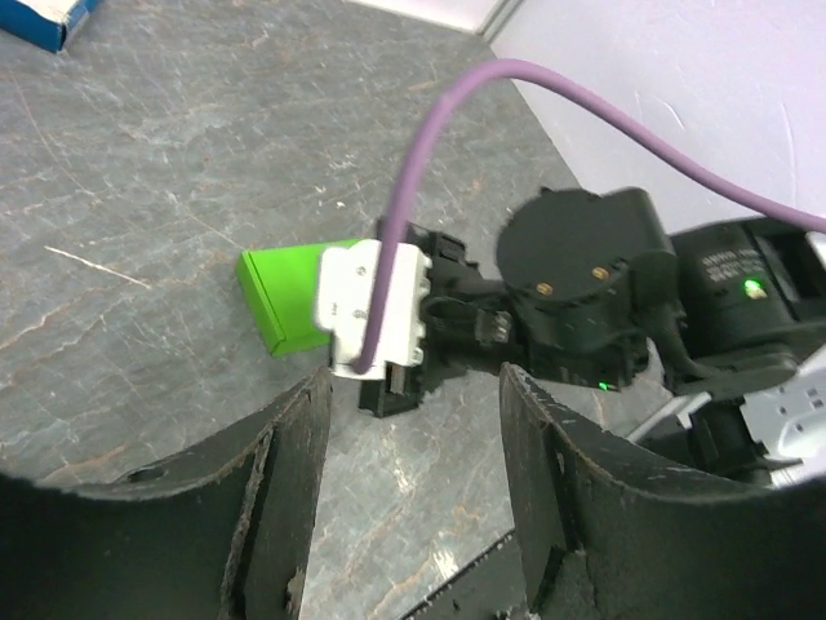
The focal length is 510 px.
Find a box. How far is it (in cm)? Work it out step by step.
Position in the image: (291, 297)
Endpoints: (296, 246), (307, 349)
Size in pixels = sqrt((307 - 296)^2 + (349 - 246)^2) = 104 px
Real size: about 8.7 cm
Distance = focal length * real size / size in pixels = 510 * 8.7 / 104 = 42.7 cm
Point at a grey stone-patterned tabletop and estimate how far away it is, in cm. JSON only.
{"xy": [155, 142], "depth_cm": 43.1}
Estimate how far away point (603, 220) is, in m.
0.20
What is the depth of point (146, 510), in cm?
4.8
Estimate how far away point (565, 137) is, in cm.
88.7
